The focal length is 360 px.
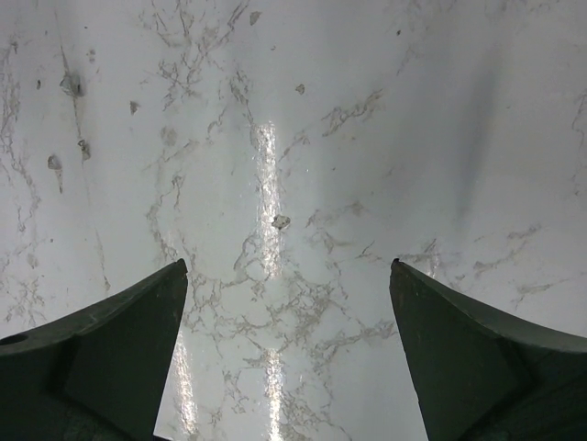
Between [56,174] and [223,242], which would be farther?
[56,174]

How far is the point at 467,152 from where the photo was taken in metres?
0.190

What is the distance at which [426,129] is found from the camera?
0.193 m

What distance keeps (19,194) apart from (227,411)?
0.255 m

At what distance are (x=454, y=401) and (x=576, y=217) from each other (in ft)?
0.483

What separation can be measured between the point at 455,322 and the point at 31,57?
0.319 m

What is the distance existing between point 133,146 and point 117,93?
0.037 metres

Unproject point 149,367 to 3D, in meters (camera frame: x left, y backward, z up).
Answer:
(0.044, -0.111, -0.045)

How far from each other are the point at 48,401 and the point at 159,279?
0.195ft

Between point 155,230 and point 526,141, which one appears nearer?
point 526,141

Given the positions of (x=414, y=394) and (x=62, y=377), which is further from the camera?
(x=414, y=394)

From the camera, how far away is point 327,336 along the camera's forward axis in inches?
9.84

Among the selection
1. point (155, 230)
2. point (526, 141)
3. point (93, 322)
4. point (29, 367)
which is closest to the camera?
point (29, 367)

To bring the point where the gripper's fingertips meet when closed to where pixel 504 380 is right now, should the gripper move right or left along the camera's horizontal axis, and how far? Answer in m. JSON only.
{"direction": "right", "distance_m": 0.044}

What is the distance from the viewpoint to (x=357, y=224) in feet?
0.723

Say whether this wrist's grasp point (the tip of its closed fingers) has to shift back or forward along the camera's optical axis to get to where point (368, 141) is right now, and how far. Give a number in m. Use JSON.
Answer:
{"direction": "forward", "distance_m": 0.055}

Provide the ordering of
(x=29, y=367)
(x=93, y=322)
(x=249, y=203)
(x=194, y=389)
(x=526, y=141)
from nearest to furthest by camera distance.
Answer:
(x=29, y=367)
(x=93, y=322)
(x=526, y=141)
(x=249, y=203)
(x=194, y=389)

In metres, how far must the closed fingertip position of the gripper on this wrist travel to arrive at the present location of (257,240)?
0.098

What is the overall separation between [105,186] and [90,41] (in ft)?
0.326

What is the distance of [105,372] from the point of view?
8.5 centimetres

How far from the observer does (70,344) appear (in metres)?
0.072

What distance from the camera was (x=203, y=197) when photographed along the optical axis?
0.815ft

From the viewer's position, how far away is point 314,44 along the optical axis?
19.8 centimetres

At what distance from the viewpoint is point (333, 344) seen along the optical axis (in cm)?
25.1

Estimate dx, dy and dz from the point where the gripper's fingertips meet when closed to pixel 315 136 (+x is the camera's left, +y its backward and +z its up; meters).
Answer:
(-0.016, -0.063, 0.071)

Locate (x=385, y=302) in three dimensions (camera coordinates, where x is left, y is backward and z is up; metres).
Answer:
(-0.060, -0.229, -0.052)

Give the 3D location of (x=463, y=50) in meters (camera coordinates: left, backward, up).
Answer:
(-0.086, -0.177, 0.085)
